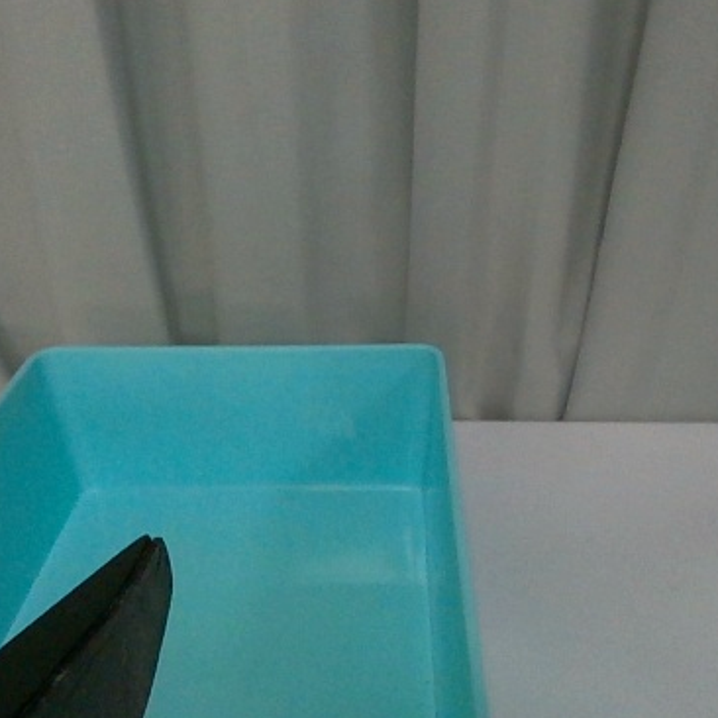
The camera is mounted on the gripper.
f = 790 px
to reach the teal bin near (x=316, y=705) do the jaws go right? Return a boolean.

False

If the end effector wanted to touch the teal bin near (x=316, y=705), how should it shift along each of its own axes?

1.9 in to the left, then 9.8 in down, then 6.5 in forward

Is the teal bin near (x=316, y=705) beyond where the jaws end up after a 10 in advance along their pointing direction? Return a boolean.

False

